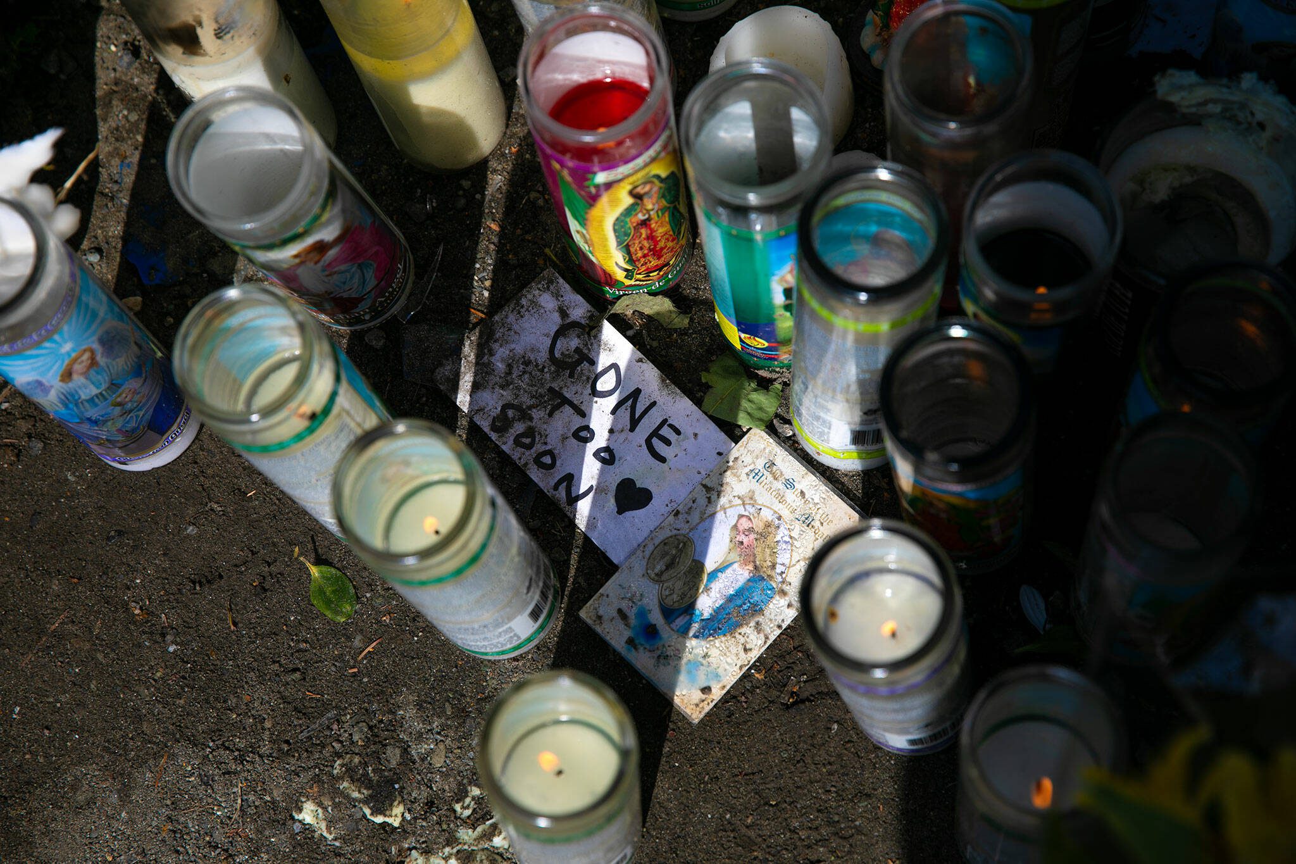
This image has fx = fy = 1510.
Looking at the empty glass candle jar near 753,194, how wide is it? In inches, please. 2.1 in.
Depth-wise, which is further back, the empty glass candle jar near 753,194 or the prayer card with virgin mary? The prayer card with virgin mary.
I want to know how far the clear glass candle near 859,303 is from the camera. In inches, please. 25.4 in.
